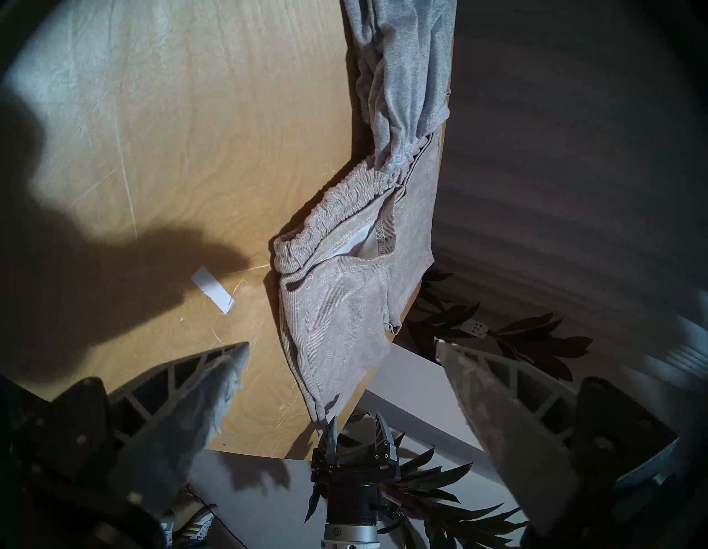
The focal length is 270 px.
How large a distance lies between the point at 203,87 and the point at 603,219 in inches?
49.69

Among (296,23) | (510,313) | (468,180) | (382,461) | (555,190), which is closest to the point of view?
(296,23)

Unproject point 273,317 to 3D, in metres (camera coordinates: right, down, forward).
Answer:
(-0.068, 0.040, 0.239)

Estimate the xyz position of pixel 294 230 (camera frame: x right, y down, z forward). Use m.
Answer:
(-0.043, -0.034, 0.211)

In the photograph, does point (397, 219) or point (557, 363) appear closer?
point (397, 219)

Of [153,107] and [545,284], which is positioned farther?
[545,284]

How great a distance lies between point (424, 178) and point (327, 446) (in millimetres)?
473

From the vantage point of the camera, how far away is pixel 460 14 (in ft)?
2.15

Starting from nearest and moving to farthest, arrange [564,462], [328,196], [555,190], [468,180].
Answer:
[564,462], [328,196], [555,190], [468,180]

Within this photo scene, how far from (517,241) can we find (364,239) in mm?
1119

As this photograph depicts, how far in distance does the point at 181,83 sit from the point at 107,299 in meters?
0.11

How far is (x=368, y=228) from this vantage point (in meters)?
0.28

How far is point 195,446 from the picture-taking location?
6.9 cm

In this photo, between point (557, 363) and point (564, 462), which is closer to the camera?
point (564, 462)

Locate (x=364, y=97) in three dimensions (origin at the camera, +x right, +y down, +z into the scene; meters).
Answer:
(0.013, -0.149, 0.217)

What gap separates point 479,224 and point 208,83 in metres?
1.26

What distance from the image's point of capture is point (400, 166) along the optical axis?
9.60 inches

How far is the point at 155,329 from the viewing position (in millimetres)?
141

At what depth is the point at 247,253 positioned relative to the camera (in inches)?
7.20

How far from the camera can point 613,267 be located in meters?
0.94

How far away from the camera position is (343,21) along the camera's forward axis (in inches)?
6.68

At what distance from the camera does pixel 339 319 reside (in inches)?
13.64

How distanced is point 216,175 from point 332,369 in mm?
329
